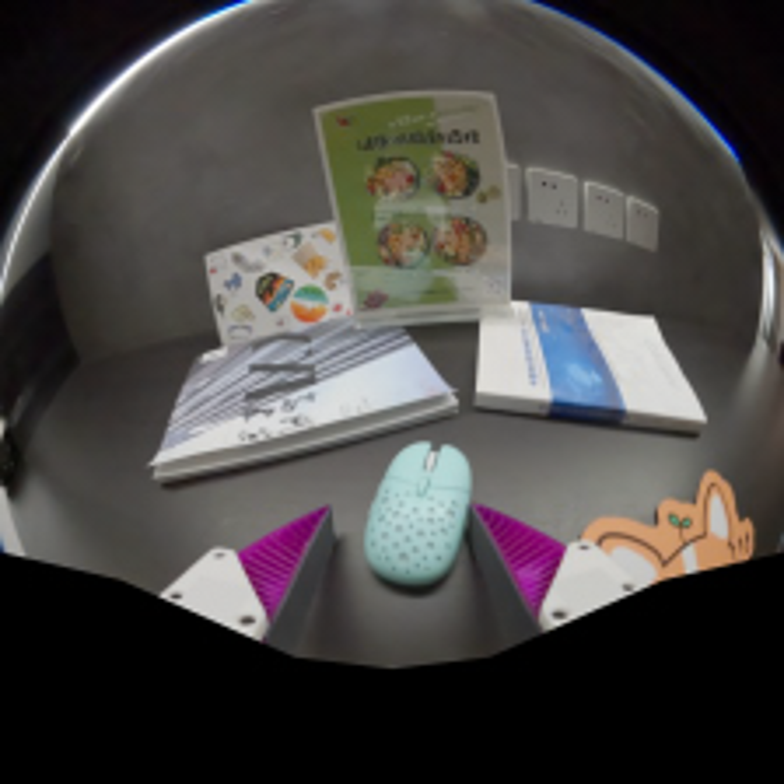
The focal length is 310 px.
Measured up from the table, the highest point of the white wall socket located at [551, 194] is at 23 cm.
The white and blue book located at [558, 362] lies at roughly 29 cm from the camera.
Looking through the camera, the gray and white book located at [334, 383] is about 31 cm away.
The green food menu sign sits 29 cm from the camera.
